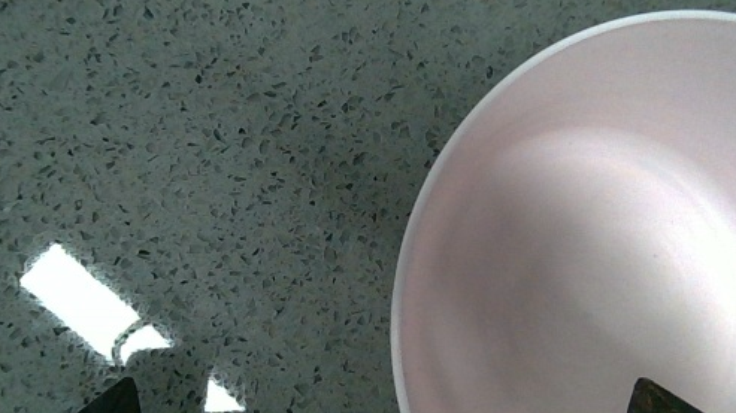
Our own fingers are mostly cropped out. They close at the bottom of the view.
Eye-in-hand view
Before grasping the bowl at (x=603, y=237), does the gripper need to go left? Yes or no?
no
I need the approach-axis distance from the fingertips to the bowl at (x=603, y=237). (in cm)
approximately 6 cm
